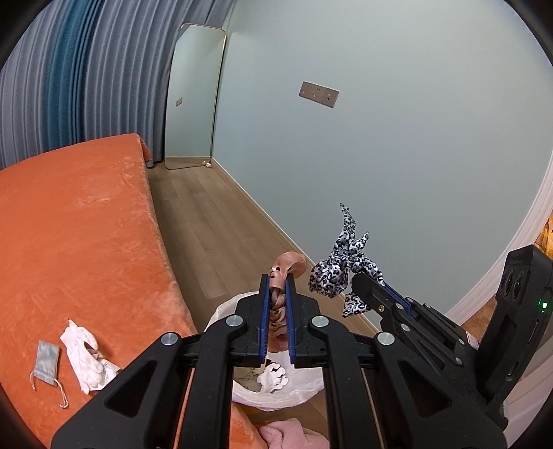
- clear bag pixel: clear bag not found
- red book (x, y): not in view
- depth reading for point <187, 265>: 1043mm
- the white-lined trash bin depth: 264mm
